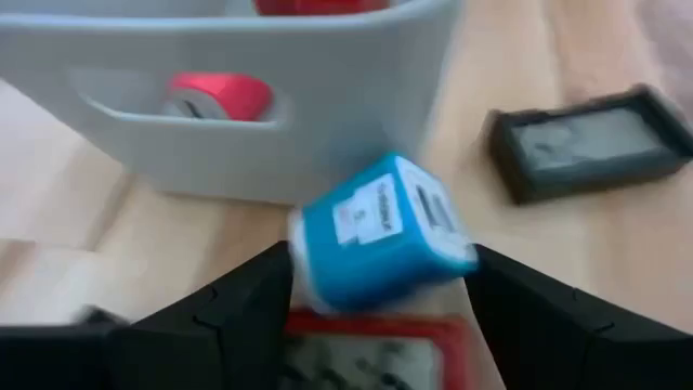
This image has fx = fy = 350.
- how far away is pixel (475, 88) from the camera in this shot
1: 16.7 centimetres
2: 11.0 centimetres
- 1
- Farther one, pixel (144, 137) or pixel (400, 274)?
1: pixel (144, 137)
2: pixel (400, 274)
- 1
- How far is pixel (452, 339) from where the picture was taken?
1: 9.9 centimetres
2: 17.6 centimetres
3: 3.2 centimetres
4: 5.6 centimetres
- 1
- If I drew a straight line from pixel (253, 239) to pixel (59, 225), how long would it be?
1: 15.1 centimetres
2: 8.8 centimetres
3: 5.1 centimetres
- 2
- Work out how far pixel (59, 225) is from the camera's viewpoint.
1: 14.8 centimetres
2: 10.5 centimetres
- 1
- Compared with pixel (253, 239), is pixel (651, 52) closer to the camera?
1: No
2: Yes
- 1
